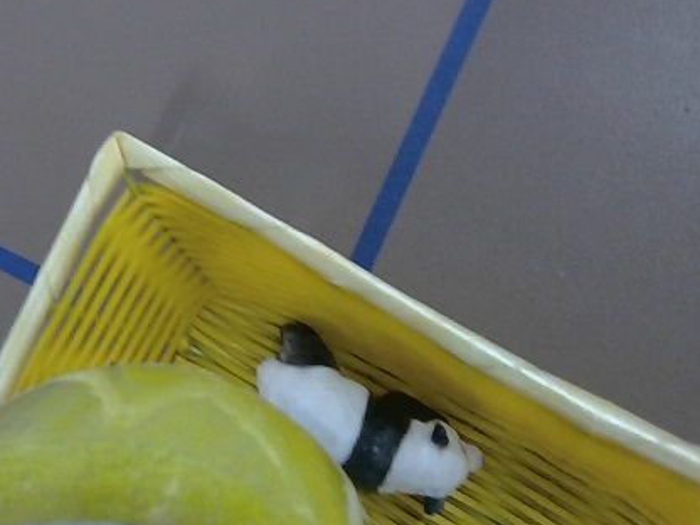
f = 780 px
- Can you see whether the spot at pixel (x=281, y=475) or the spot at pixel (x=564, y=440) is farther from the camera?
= spot at pixel (x=564, y=440)
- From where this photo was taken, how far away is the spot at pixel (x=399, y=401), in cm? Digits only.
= 28.2
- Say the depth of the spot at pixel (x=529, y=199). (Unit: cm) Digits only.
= 31.6
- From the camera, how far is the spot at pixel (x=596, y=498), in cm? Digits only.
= 29.1
